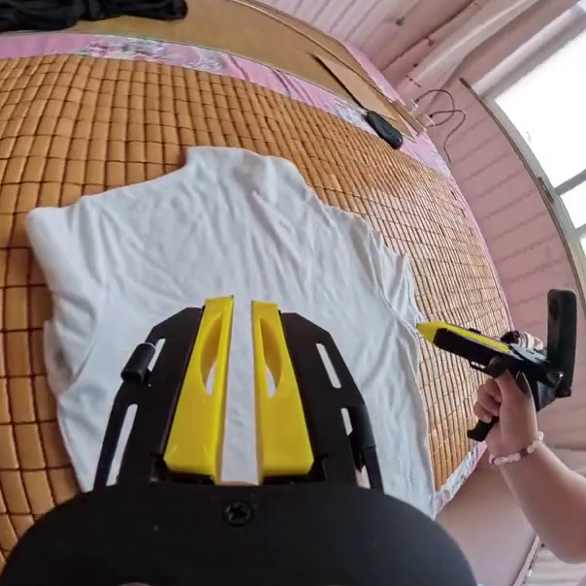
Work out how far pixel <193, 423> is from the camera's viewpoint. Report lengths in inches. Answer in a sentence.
In this image, the depth of pixel <193, 423> is roughly 2.6 inches.
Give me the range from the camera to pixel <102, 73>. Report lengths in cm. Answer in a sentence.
The distance from the camera to pixel <102, 73> is 29.4 centimeters.
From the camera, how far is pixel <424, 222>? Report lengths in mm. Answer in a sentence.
From the viewpoint of this photo, pixel <424, 222> is 697 millimeters away.
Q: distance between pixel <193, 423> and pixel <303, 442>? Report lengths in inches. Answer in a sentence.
The 3D distance between pixel <193, 423> and pixel <303, 442> comes to 1.2 inches.
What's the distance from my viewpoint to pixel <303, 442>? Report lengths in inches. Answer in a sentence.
From the viewpoint of this photo, pixel <303, 442> is 2.6 inches away.
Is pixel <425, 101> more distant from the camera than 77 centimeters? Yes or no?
Yes
